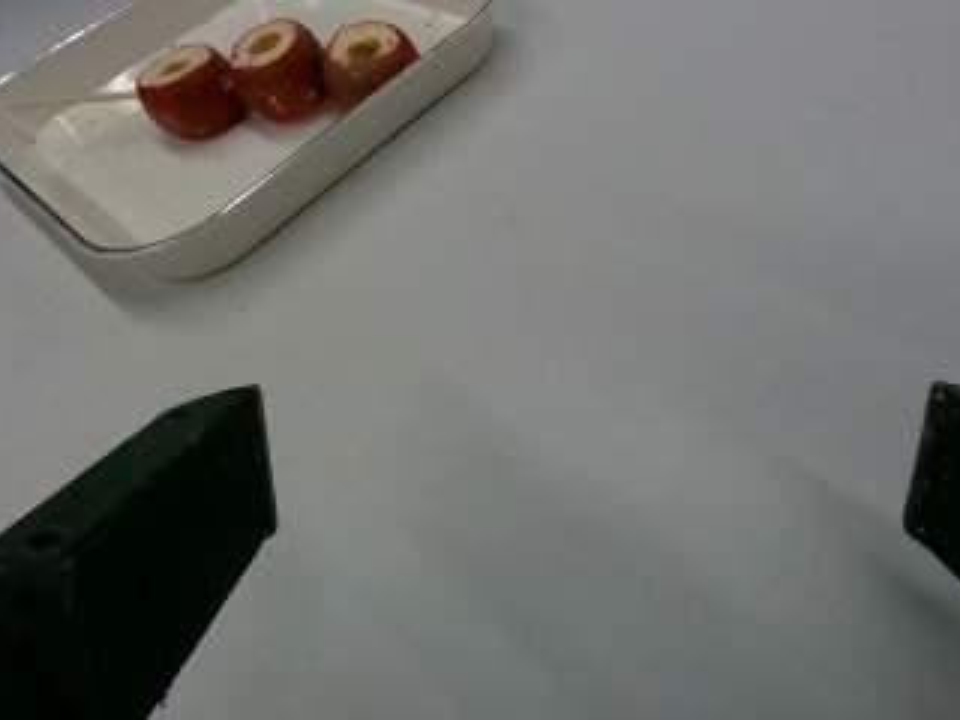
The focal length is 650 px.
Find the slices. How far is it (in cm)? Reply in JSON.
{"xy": [274, 61], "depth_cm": 19.8}
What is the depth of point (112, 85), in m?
0.25
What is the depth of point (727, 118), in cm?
17.4
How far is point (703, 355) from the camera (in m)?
0.13
